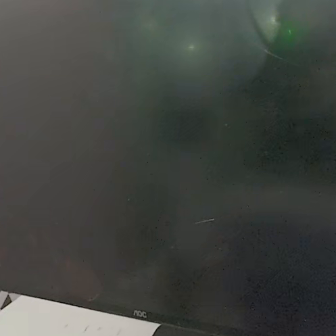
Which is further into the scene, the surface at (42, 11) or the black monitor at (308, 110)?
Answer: The surface at (42, 11) is the farther one.
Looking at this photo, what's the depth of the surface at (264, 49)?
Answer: I'd say 26.5 cm.
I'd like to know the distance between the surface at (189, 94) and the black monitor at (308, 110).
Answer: Looks like 7.5 cm.
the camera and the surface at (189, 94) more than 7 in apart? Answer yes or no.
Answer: Yes.
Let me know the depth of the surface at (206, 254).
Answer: The camera is 32.3 cm from the surface at (206, 254).
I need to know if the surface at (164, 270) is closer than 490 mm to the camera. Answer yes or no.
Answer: Yes.
